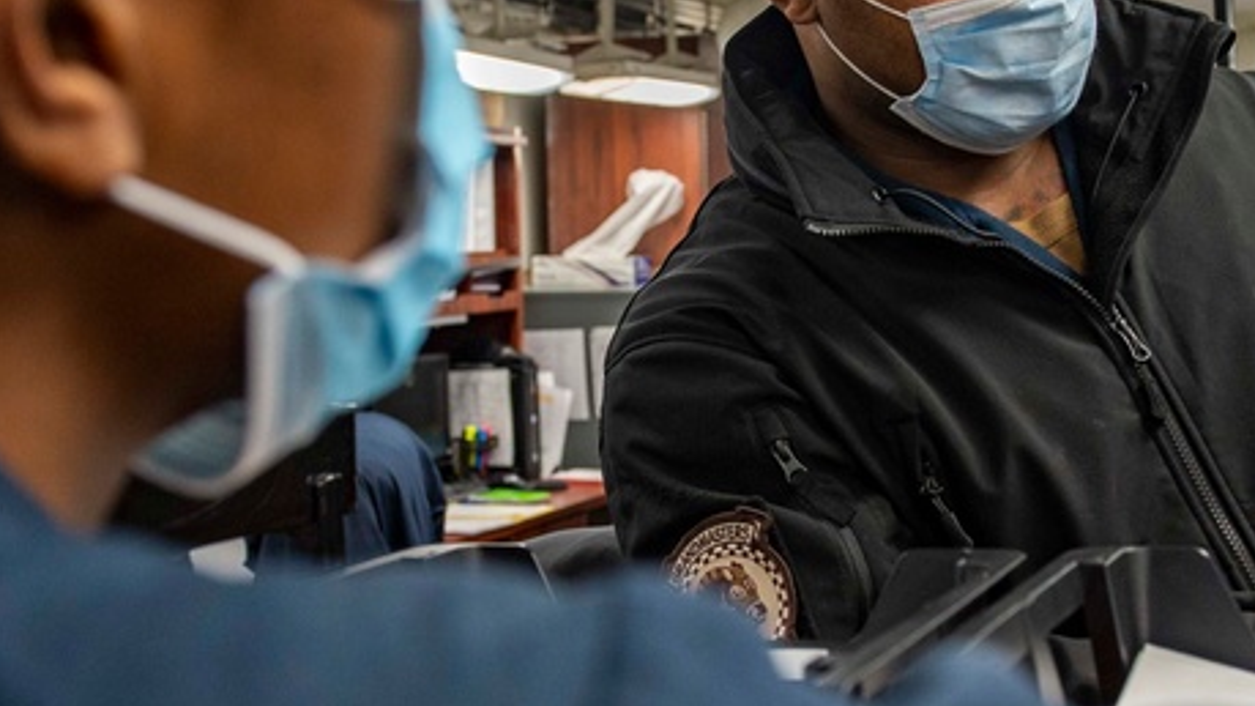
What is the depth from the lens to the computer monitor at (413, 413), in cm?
459.0
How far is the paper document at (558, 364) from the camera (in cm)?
512.1
